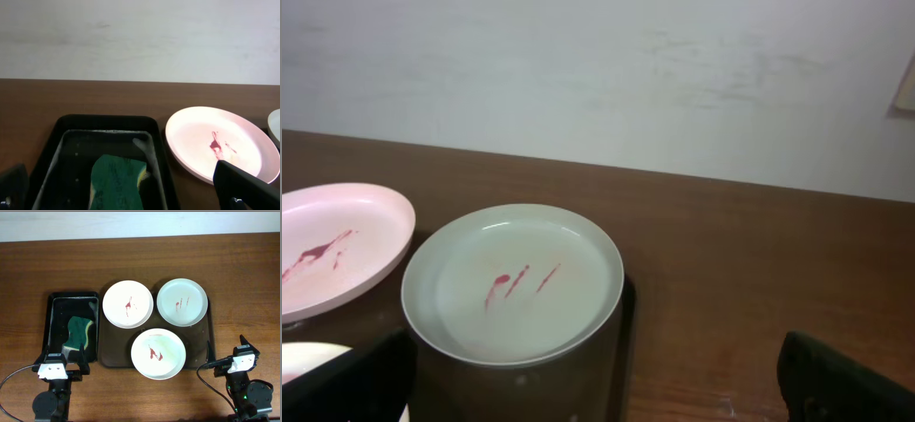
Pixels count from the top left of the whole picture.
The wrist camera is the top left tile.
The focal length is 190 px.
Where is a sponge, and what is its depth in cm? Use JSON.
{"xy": [119, 181], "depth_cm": 26.1}
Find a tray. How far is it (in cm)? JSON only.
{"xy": [104, 122], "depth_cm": 37.9}
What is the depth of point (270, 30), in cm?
56.2
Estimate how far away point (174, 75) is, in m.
0.623
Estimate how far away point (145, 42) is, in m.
0.572
